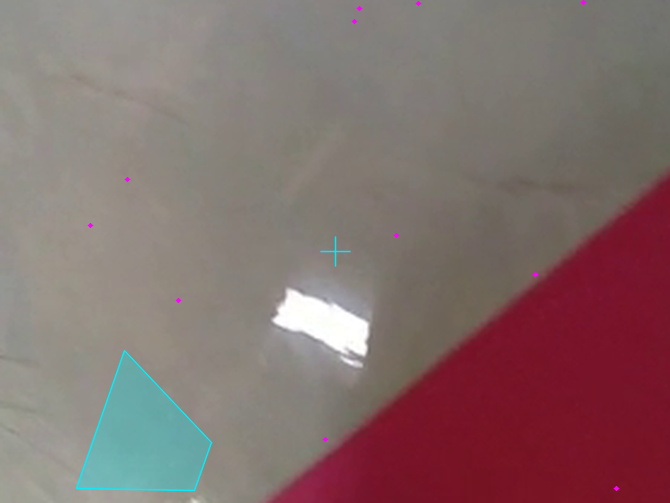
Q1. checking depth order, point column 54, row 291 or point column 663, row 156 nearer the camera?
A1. point column 663, row 156

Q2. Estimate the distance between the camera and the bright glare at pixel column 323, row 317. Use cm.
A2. 8.4 centimeters

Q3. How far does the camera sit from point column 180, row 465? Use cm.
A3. 9.9 centimeters

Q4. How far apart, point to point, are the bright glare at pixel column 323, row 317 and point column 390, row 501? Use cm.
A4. 1.9 centimeters

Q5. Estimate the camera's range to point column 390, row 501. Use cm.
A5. 8.8 centimeters

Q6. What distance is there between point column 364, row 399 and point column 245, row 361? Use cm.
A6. 1.2 centimeters

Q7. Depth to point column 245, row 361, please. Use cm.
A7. 9.0 centimeters

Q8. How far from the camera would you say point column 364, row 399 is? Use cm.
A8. 8.5 centimeters

